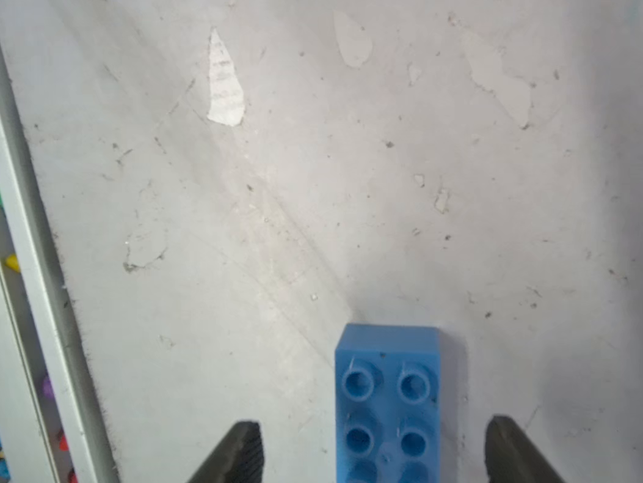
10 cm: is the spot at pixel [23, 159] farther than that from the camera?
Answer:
Yes.
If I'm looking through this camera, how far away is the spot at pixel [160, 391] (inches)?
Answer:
6.6 in.
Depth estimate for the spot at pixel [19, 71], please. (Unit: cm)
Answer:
16.1 cm.
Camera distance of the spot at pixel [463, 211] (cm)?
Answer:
13.0 cm.
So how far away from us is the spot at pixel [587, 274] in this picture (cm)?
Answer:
12.4 cm.
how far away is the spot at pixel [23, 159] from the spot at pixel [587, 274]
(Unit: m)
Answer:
0.205 m.
